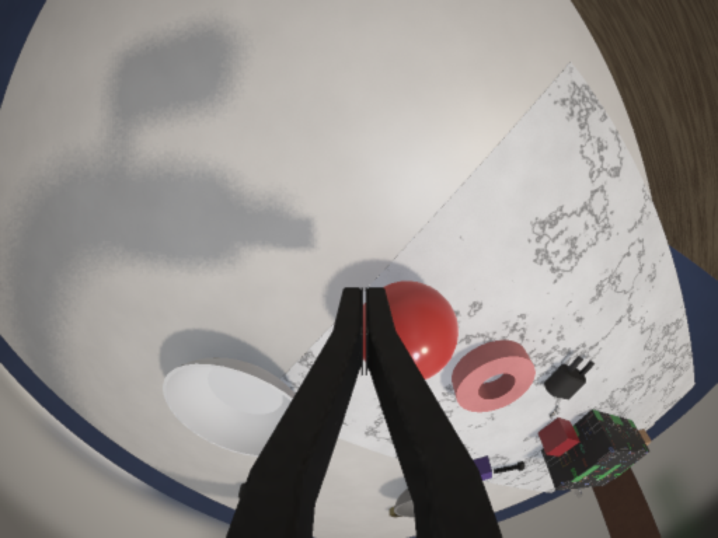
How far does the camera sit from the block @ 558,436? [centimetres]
27 centimetres.
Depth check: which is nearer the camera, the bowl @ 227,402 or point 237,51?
Point 237,51 sits closer.
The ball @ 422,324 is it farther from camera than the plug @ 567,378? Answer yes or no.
no
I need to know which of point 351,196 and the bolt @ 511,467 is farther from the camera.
The bolt @ 511,467, by depth.
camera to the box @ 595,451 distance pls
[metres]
Estimated at 0.25 metres.
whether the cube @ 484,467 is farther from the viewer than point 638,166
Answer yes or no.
yes
